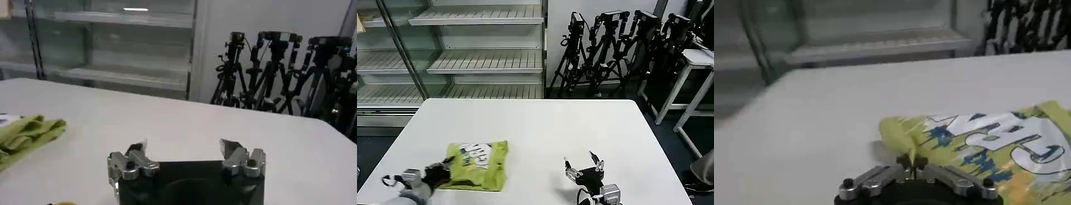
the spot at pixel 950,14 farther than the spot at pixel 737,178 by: 101.8 centimeters
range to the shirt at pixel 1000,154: 23.8 centimeters
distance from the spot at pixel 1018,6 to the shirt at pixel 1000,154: 105.5 centimeters
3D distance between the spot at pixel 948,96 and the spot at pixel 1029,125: 14.5 centimeters
